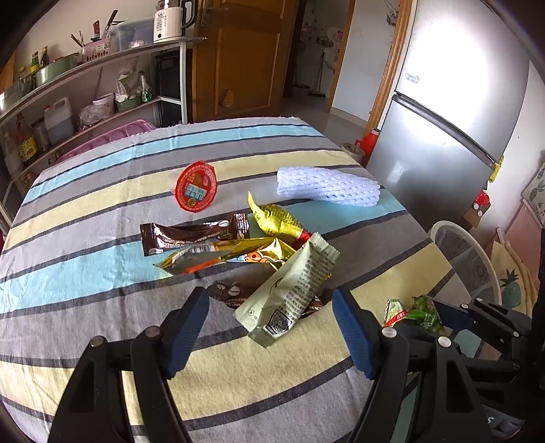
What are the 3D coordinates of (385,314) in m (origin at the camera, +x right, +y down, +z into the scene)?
(0.092, 0.064, 0.141)

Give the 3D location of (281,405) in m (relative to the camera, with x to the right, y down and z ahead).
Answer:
(0.007, 0.103, 0.095)

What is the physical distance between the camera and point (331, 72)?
8.513ft

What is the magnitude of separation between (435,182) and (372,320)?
0.81 metres

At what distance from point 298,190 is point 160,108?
1250 mm

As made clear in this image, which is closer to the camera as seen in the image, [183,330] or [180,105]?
[183,330]

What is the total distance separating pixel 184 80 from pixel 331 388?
108.1 centimetres

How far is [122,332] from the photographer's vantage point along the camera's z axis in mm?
107

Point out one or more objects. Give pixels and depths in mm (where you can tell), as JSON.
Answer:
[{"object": "pale green packet", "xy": [290, 293], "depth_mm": 121}, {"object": "red round lid", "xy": [195, 186], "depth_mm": 173}, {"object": "silver fridge", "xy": [459, 112]}, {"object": "striped tablecloth", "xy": [85, 265]}, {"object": "metal kitchen shelf", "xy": [85, 88]}, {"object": "brown wrapper", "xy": [194, 235], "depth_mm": 154}]

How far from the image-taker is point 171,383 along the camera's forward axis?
0.09m

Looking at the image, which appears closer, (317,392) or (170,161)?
(317,392)

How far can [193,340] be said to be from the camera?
84mm

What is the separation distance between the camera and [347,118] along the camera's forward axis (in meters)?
2.12

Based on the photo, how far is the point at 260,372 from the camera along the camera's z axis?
108 mm

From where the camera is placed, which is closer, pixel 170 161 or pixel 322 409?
pixel 322 409

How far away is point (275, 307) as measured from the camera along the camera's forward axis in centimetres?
11.9

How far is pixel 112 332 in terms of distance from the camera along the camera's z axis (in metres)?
0.10

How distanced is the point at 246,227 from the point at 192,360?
0.10 m
